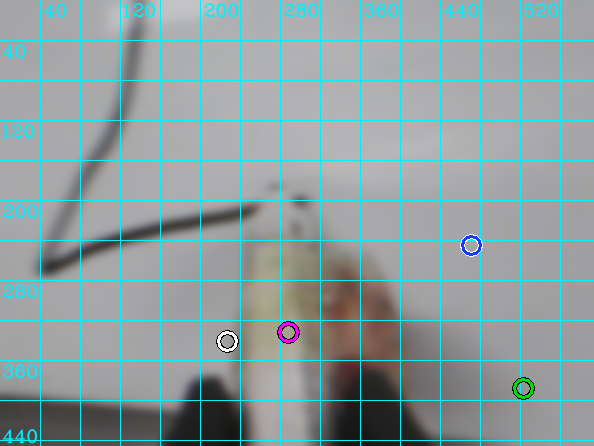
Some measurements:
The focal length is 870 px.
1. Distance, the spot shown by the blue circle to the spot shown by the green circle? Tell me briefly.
Close to 3.5 cm.
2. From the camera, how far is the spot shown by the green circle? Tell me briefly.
20.2 cm, roughly.
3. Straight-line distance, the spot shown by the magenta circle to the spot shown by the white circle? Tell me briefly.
Straight line: 11.7 cm.
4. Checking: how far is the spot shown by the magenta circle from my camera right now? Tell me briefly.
11.9 cm from the camera.
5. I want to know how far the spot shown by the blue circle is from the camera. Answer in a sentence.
That's 19.8 cm.
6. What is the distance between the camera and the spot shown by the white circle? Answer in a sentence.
It's about 23.3 cm away.
